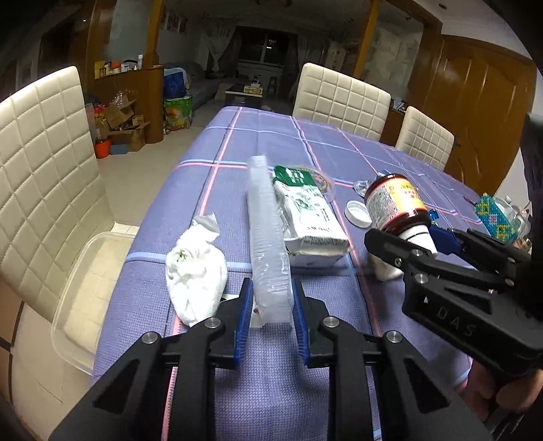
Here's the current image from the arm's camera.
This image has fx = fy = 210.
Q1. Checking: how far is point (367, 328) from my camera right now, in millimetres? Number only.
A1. 149

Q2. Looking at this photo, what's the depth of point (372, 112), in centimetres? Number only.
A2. 68.1

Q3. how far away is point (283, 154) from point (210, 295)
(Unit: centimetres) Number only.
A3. 28.7

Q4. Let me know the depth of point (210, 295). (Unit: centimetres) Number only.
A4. 12.6

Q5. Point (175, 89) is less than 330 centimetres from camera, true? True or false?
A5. True

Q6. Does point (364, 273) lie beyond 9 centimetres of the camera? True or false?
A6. True

